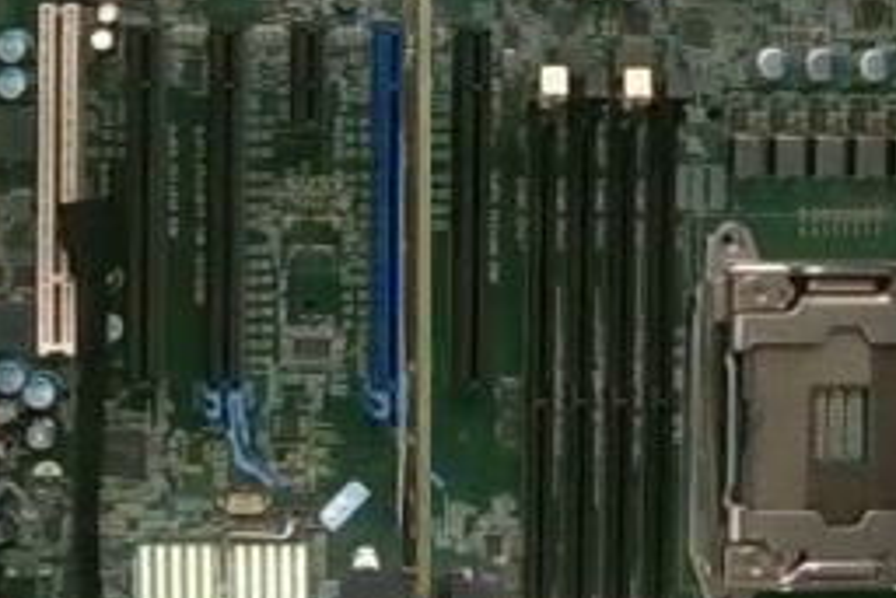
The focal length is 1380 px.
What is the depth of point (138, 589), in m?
0.340
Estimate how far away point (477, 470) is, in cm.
35.2
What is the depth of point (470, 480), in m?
0.352
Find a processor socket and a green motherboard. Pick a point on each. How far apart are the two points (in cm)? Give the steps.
Processor socket: pixel (831, 372), depth ~ 35.1 cm
Green motherboard: pixel (372, 278), depth ~ 34.4 cm
Difference across the image ~ 12.0 cm
Depth difference = 35.1 - 34.4 = 0.7 cm
Straight-line distance = sqrt(difference across the image**2 + depth difference**2) = sqrt(12.0**2 + 0.7**2) = 12.0 cm
